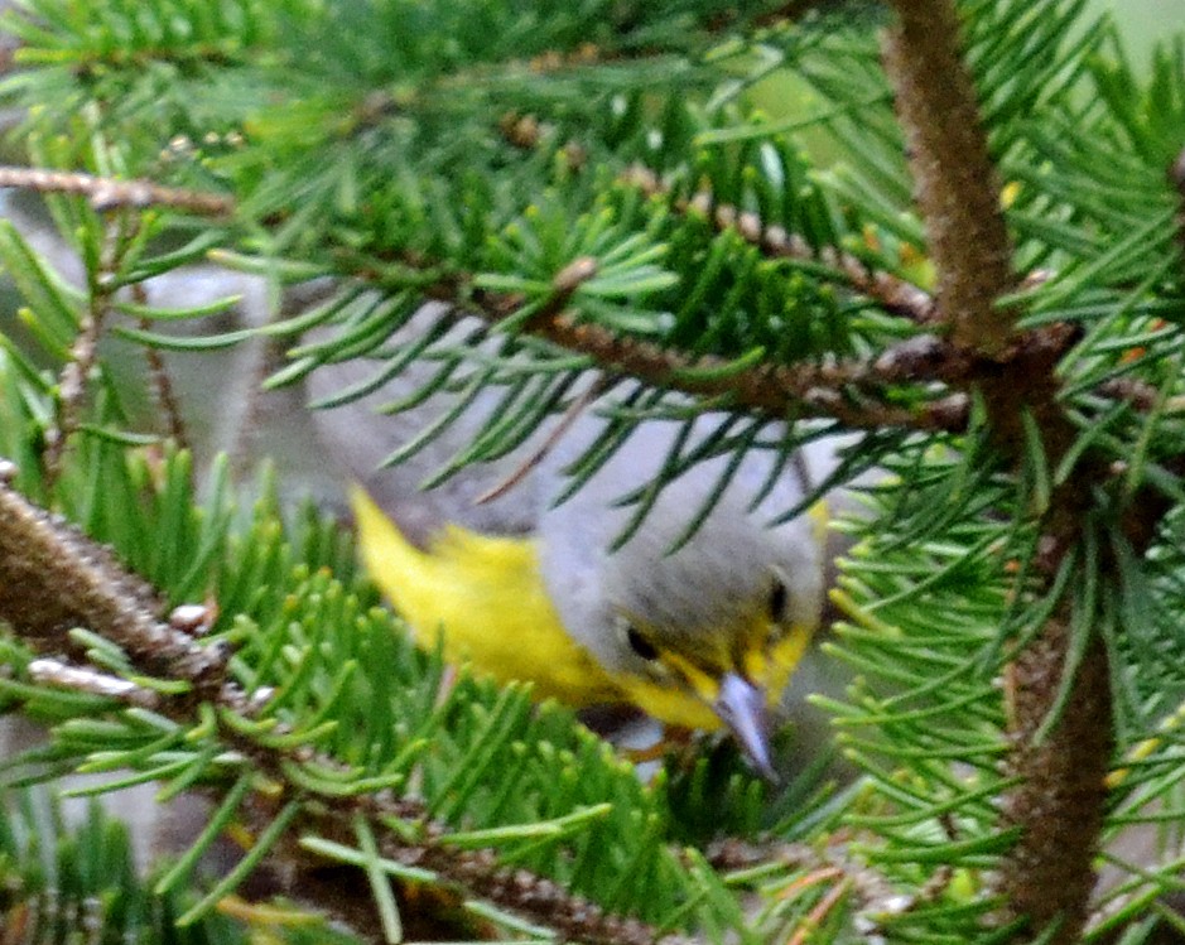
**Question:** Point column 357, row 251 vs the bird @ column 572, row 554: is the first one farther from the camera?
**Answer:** No.

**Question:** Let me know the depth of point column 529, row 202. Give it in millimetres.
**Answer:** Roughly 79mm.

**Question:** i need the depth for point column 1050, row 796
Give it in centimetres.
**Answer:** Roughly 9.1cm.

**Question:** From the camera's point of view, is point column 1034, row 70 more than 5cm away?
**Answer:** Yes.

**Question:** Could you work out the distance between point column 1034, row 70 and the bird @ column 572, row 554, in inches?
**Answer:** Roughly 2.9in.

